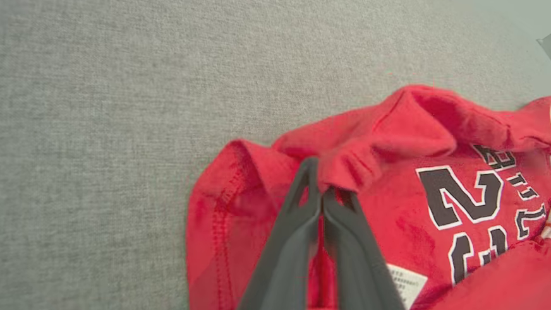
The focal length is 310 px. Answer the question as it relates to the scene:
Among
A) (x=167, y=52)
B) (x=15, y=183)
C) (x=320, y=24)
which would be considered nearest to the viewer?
(x=15, y=183)

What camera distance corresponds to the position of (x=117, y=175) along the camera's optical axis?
0.131m

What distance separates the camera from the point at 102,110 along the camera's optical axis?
13.7 cm

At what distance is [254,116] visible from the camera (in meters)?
0.167

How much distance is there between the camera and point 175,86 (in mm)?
155

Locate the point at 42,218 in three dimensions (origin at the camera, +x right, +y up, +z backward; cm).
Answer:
(-8.2, -2.2, -11.6)

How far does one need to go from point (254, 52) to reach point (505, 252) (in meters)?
0.218

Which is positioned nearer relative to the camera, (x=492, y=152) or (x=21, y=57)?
(x=21, y=57)

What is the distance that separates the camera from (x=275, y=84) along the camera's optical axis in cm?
18.1

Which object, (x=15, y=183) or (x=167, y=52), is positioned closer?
(x=15, y=183)

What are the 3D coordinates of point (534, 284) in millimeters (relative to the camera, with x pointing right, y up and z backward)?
(186, -94, -199)

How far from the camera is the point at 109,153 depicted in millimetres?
133

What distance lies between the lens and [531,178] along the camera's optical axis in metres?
0.244

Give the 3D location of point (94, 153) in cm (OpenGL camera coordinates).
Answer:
(-7.1, 0.1, -13.0)

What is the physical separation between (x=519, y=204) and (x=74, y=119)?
0.297 m

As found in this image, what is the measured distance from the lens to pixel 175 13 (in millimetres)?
170

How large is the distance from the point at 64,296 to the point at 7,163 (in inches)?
2.03

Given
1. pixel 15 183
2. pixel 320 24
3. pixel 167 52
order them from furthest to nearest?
pixel 320 24 → pixel 167 52 → pixel 15 183

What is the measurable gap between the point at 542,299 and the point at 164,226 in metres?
0.258

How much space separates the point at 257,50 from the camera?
18.5cm

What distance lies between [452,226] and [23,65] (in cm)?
23.8

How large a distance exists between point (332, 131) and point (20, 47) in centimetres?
13.8

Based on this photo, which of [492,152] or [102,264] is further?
[492,152]
